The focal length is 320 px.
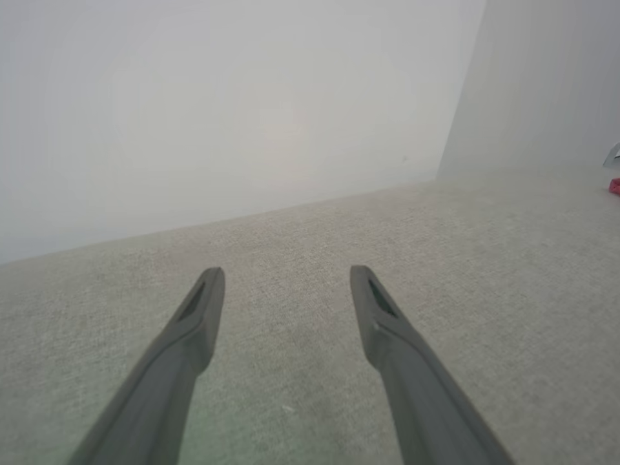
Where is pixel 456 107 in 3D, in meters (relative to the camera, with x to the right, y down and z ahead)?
(0.275, -0.235, 0.613)

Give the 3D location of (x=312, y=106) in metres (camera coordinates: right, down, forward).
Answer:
(0.004, -0.183, 0.468)

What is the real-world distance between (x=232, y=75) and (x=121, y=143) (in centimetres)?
15.7

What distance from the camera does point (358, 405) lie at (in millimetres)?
124

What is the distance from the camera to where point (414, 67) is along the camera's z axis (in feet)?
1.72

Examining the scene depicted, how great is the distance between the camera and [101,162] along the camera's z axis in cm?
36.3

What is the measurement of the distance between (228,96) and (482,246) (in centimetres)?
33.9

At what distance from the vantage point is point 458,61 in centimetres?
56.5

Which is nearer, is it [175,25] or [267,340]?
[267,340]

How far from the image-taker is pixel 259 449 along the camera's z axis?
0.354 feet

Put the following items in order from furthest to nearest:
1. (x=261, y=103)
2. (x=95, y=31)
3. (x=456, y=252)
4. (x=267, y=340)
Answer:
(x=261, y=103) > (x=95, y=31) > (x=456, y=252) > (x=267, y=340)

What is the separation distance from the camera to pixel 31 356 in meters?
0.13

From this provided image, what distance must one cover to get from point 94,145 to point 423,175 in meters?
0.56

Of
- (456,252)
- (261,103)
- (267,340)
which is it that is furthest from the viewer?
(261,103)

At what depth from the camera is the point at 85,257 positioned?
0.21 metres

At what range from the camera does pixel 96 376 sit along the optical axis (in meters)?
0.13

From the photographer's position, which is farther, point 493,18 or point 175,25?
point 493,18

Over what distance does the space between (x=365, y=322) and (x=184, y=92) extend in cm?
38.5

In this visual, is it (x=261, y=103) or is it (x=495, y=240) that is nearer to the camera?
(x=495, y=240)

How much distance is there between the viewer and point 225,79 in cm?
39.3

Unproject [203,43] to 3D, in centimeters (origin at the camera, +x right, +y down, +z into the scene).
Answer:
(-12.2, -21.7, 36.1)

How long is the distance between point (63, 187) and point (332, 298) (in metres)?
0.36
